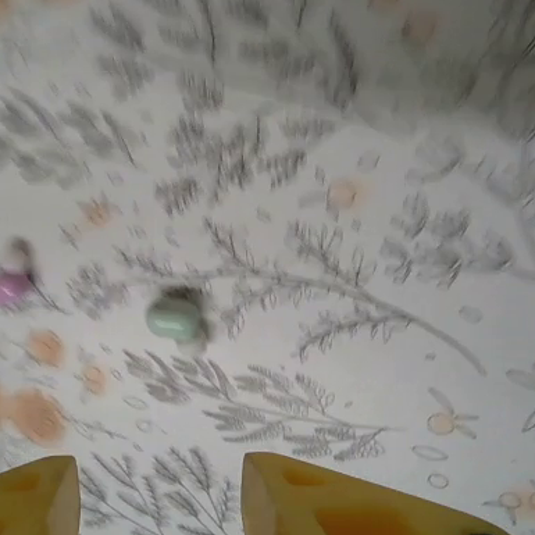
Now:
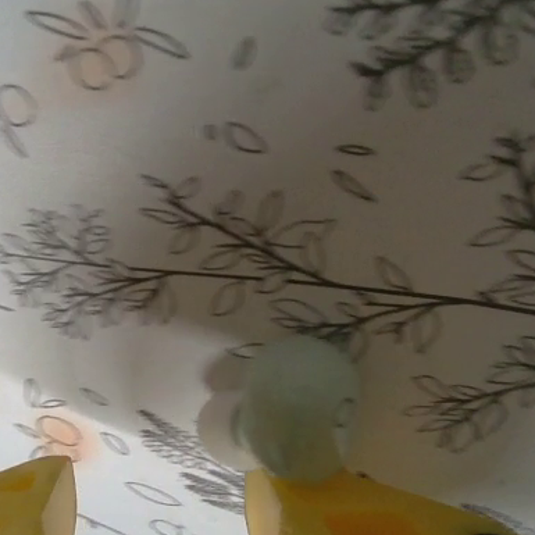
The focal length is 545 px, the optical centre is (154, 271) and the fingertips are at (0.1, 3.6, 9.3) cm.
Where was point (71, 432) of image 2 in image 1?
[98, 374]
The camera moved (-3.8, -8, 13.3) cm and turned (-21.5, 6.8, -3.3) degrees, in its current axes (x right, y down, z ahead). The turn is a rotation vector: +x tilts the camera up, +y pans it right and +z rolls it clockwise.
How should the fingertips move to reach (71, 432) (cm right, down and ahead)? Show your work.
Same point in image 1: (98, 374)
Lens distortion: small
Corrected for the turn = (98, 374) rotated by (21.5, -6.8, 3.3) degrees = (31, 161)
Parallax in y = 161 - 432 = -271 px
Pixels from centre = 161 - 271 = -110 px
Depth = (focal length * move down - pixels from centre * move ahead) / parallax = (545 * (-8) - (-110) * 13.3) / (-271) = (-4360 - (-1463)) / (-271) = -2897 / (-271) = 10.7 cm
Right of the camera = (x - centre x) * depth / focal length = (71 - 154) * 10.7 / 545 = -1.6 cm
Down from the camera = (y - centre y) * depth / focal length = (432 - 271) * 10.7 / 545 = 3.2 cm
From the fingertips = (right, down, depth) - fingertips = (-1.6, 3.2, 10.7) - (0.1, 3.6, 9.3) = (-1.7, -0.4, 1.4) cm
Would closing now pinch that exact spot? maybe
